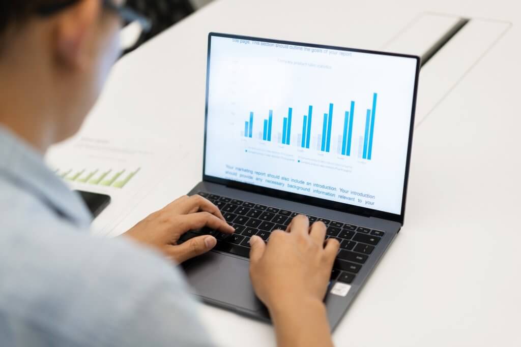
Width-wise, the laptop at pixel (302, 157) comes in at 0.26 m.
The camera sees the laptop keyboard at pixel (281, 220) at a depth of 1.26 m.
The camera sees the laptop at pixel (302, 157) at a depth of 1.28 m.
